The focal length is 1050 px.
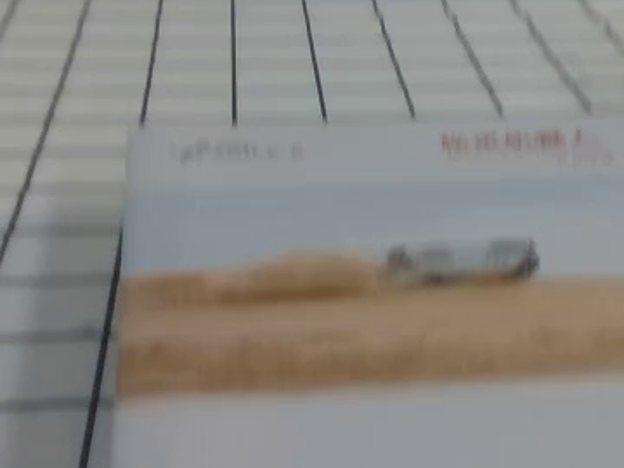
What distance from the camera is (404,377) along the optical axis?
0.292 metres

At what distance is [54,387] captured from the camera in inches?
14.29

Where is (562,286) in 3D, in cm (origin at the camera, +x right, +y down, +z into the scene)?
(8.0, 1.7, 33.4)

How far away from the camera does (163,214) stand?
0.371m

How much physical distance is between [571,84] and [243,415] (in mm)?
398

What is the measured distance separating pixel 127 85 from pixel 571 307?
0.348m

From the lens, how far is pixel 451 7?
724 mm

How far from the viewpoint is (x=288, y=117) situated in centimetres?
56.6

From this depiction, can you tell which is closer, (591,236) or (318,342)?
(318,342)

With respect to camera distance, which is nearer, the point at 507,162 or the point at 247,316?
the point at 247,316

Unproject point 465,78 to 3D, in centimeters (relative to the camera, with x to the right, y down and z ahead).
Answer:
(8.9, -9.0, 61.5)

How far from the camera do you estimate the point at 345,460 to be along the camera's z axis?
0.262 m

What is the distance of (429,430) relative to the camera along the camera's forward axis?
272mm

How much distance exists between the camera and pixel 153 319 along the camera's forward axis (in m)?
0.313

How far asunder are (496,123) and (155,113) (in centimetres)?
20.5

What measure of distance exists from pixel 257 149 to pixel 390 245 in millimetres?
88

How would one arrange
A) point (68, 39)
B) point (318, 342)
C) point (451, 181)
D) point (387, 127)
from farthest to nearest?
1. point (68, 39)
2. point (387, 127)
3. point (451, 181)
4. point (318, 342)

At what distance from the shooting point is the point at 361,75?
2.031ft

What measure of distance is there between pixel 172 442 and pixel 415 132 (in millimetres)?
210

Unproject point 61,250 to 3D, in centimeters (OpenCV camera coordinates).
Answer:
(-10.5, 0.7, 44.2)

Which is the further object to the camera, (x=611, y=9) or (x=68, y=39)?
(x=611, y=9)

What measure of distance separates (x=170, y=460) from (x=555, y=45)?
478 millimetres

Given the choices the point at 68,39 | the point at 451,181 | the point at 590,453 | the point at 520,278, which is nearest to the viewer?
the point at 590,453
